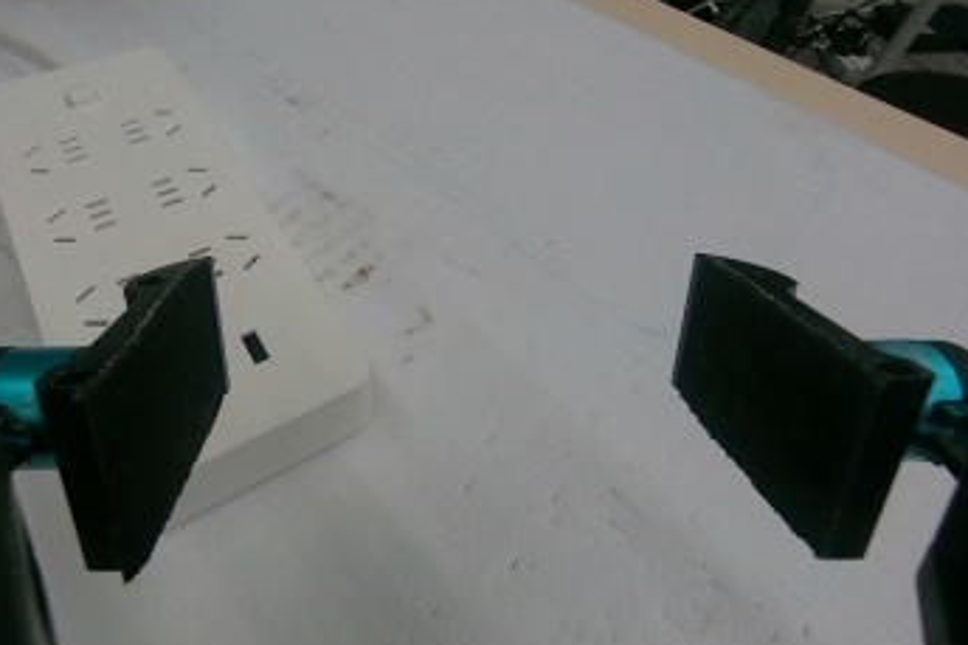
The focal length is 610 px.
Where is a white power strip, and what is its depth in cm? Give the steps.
Position in the image: (130, 198)
Endpoints: (49, 340), (260, 200)
Size in pixels = √((260 − 49)² + (340 − 200)²) = 253 px
True size ≈ 8.7 cm
Depth = focal length × true size / size in pixels = 610 × 8.7 / 253 = 21.0 cm
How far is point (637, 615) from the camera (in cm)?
17.9
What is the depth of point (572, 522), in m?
0.20
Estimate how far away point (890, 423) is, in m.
0.07
